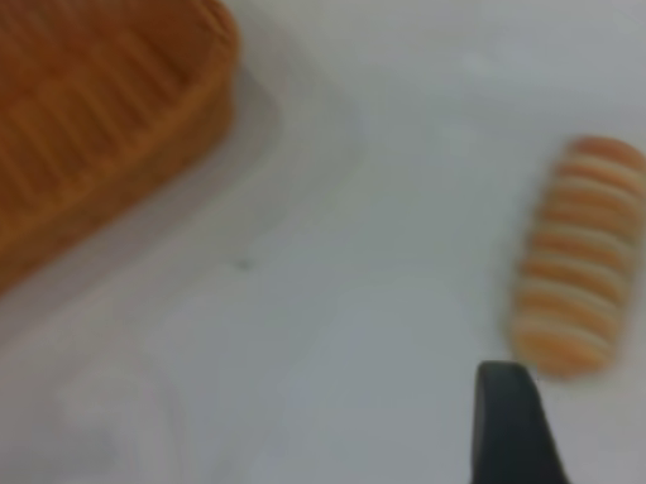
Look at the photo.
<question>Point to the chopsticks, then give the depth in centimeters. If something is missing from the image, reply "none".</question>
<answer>none</answer>
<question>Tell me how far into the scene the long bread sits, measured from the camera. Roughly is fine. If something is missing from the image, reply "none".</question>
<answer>40 cm</answer>
